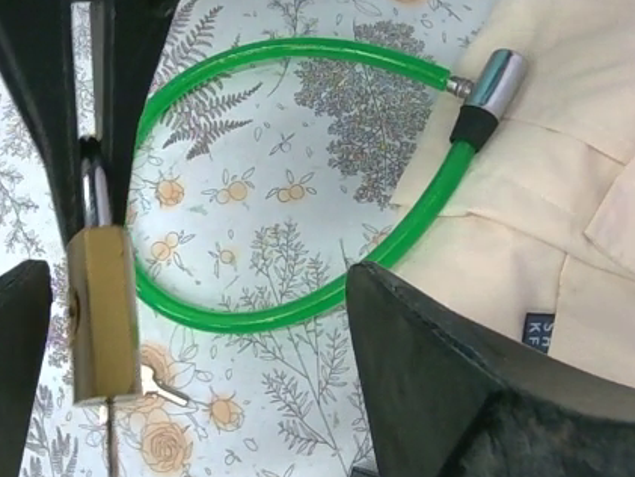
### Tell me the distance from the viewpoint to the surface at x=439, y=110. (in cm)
39.5 cm

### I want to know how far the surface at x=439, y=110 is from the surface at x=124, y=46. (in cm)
27.6 cm

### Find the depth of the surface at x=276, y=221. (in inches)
15.8 in

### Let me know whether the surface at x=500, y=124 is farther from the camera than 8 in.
Yes

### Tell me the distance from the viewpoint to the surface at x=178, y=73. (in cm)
43.6 cm

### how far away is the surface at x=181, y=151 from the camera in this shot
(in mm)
418 mm

